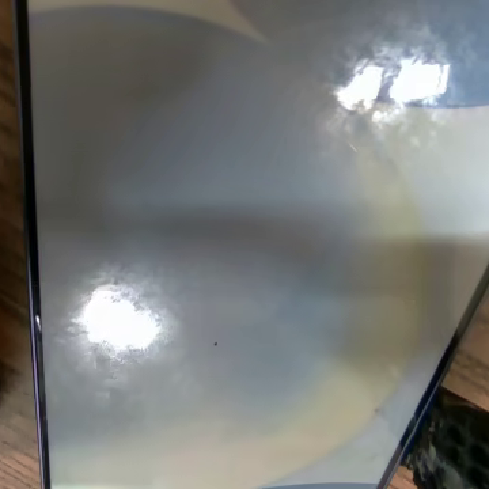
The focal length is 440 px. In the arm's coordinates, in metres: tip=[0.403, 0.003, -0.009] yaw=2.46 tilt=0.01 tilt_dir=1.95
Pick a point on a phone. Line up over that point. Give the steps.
Phone: at (265, 258)
Going straight down, the gripper lands at: (194, 399)
Gap right in the picture ≈ 0.012 m
Gap up in the picture ≈ 0.034 m
Picture right, in the arm's axes = (cos(yaw), sin(yaw)) = (cos(2.46), sin(2.46)) = (-0.777, 0.630)
Picture up, in the arm's axes = (-sin(yaw), cos(yaw)) = (-0.630, -0.777)
Move = gap right * picture right + gap up * picture up = 0.012 * (-0.777, 0.630) + 0.034 * (-0.630, -0.777) = (-0.031, -0.019) m
Target = tip + move = (0.403, 0.003) + (-0.031, -0.019) = (0.372, -0.016) m
Distance to move = sqrt((-0.031)^2 + (-0.019)^2) = 0.036 m
Already lined up (within 0.02 m)? 0.036 >= 0.02, so no
